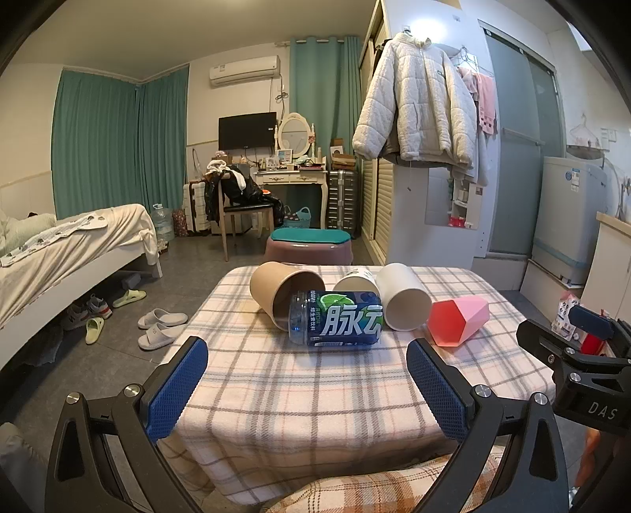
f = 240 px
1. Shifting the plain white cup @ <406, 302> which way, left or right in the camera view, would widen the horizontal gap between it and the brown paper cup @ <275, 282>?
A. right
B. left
A. right
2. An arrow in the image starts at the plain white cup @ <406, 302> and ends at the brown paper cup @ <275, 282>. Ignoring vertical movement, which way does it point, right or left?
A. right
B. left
B. left
